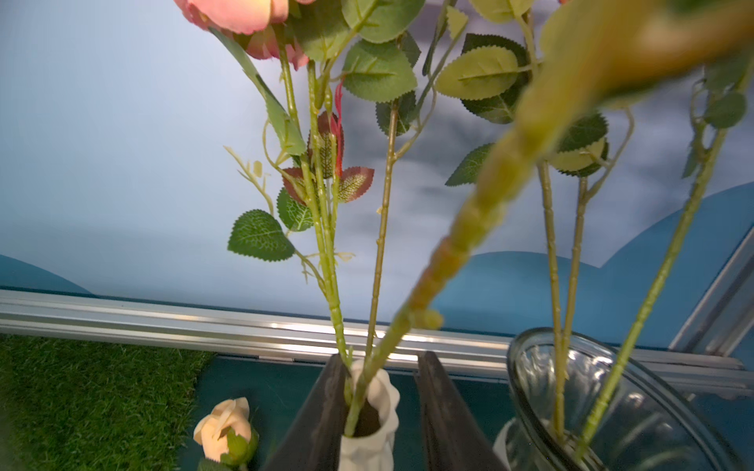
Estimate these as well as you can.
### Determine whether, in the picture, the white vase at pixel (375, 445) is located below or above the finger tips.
Below.

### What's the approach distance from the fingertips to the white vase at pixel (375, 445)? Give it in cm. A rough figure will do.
Approx. 2 cm.

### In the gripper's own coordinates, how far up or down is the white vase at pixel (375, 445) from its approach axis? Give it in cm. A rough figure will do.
Down: 8 cm.

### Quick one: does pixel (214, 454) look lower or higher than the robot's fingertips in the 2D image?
Lower.

